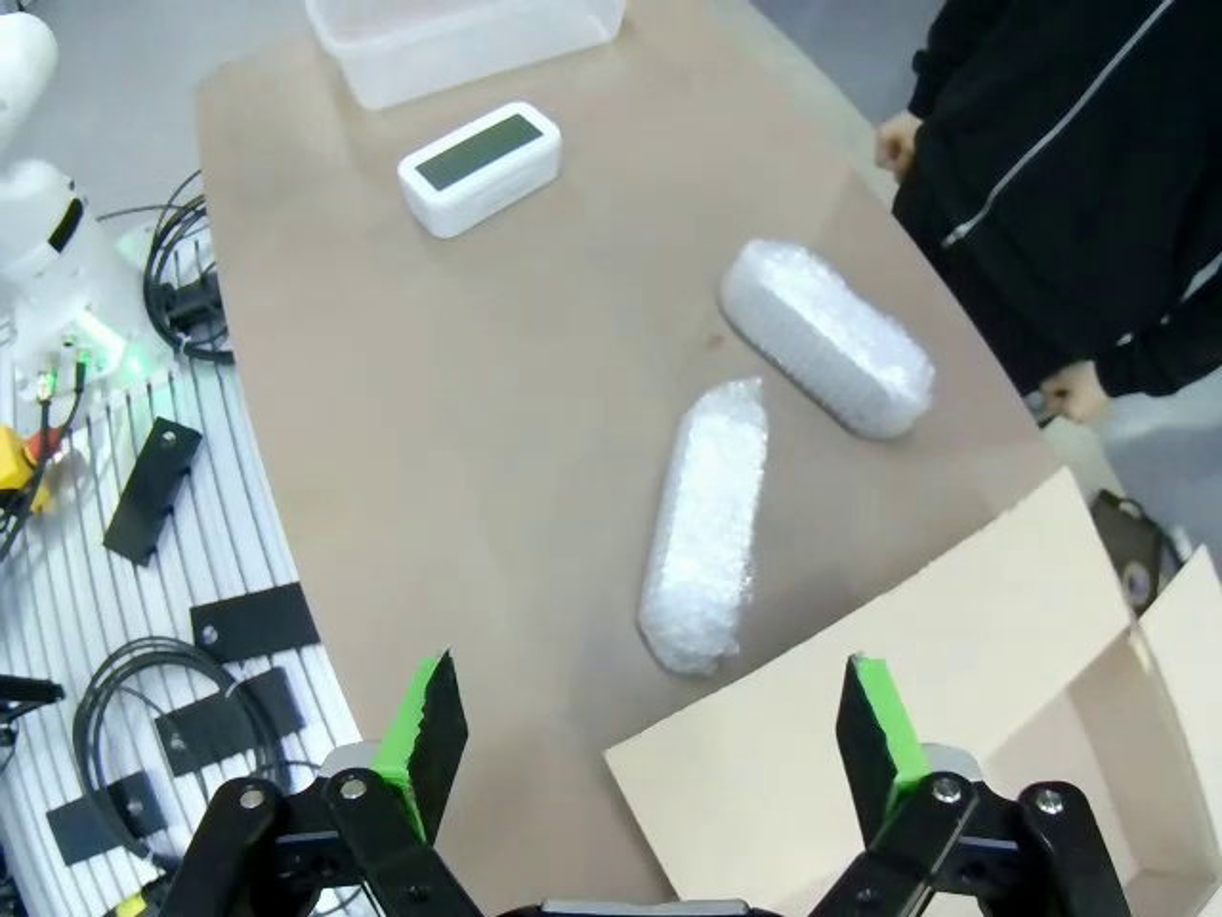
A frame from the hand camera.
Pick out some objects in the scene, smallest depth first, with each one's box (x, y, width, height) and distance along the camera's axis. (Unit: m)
1. cardboard box: [607, 472, 615, 445], 0.349 m
2. bubble wrapped package: [640, 378, 128, 296], 0.390 m
3. bubble wrapped package: [720, 241, 216, 198], 0.456 m
4. black rectangular plate: [46, 772, 120, 93], 0.471 m
5. black rectangular plate: [155, 667, 149, 109], 0.521 m
6. clear plastic container: [306, 0, 320, 109], 0.526 m
7. white digital timer: [397, 101, 164, 138], 0.528 m
8. black rectangular plate: [191, 583, 128, 80], 0.566 m
9. black rectangular plate: [103, 418, 99, 147], 0.590 m

